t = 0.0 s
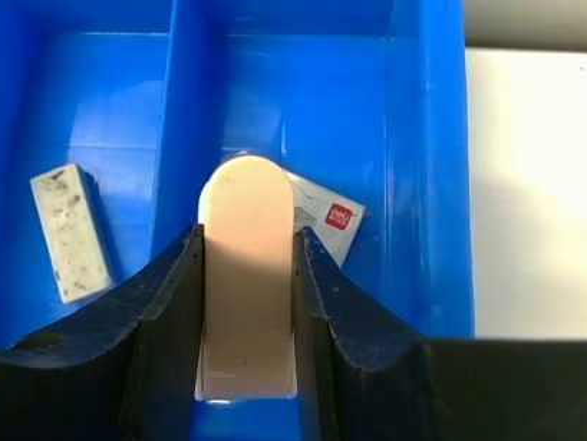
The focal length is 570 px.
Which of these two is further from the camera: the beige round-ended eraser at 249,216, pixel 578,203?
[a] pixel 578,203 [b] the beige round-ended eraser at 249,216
a
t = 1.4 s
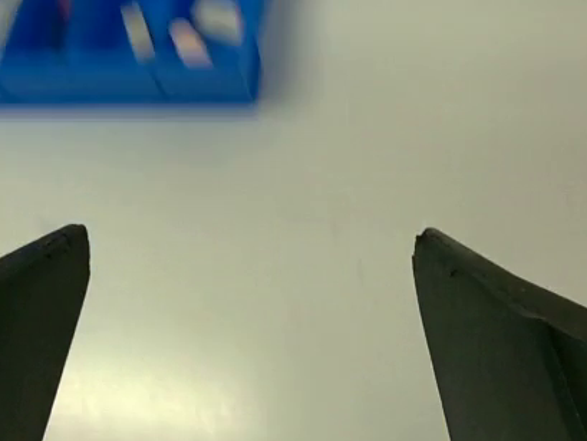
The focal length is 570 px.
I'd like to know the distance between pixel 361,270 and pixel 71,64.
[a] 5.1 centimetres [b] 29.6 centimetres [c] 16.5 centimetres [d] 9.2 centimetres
b
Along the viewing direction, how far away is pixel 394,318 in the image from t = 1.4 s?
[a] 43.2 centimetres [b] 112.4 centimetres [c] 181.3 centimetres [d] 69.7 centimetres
a
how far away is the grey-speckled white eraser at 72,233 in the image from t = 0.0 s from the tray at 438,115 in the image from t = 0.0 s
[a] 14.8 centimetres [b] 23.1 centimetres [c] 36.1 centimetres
a
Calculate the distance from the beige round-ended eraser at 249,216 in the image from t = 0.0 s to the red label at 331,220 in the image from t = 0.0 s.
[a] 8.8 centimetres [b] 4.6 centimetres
a
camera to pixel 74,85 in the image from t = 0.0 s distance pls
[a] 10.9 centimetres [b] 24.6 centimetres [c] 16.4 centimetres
b
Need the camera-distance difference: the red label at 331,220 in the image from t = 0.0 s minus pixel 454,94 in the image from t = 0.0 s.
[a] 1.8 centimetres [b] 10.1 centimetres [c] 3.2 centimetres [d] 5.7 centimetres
d
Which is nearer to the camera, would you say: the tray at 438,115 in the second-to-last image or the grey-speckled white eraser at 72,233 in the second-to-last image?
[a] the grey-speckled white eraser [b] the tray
b
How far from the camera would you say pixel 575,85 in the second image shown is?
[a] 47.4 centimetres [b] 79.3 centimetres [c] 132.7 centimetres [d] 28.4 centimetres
a
